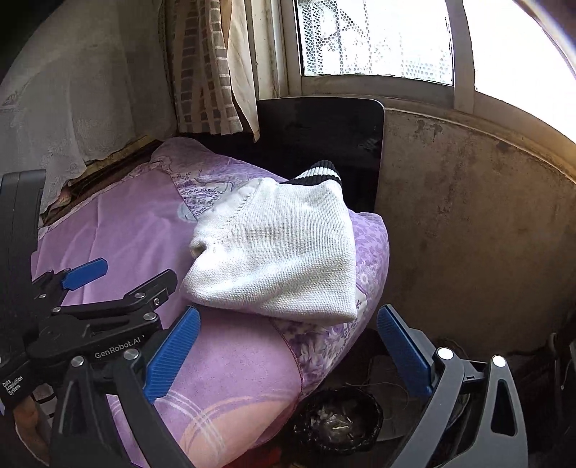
Prompt: Of the spot at (x=369, y=355) and the dark bin at (x=338, y=421), which lies nearer to the camera?
Response: the dark bin at (x=338, y=421)

Prompt: Give me the range from the camera to the spot at (x=335, y=316).
Response: 17.7 centimeters

Prompt: Please verify whether the lens is less than 18 centimeters from the spot at (x=240, y=194).
Response: no

Prompt: Give the depth of the spot at (x=304, y=88) relative to the camera.
Response: 59.3 centimeters

Prompt: Find out if the spot at (x=206, y=339) is farther than 8 centimeters from the camera
Response: yes

Prompt: In this image, which is closer: the spot at (x=387, y=132) or the spot at (x=199, y=355)?
Response: the spot at (x=199, y=355)

Prompt: From the dark bin at (x=338, y=421), how far is the spot at (x=199, y=355)?
Response: 68.3 centimeters

